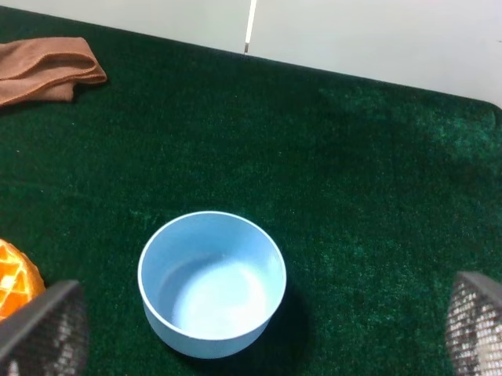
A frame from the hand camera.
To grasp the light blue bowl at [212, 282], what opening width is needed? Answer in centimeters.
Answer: 11.4 centimeters.
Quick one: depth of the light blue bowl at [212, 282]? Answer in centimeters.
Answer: 42.2 centimeters.
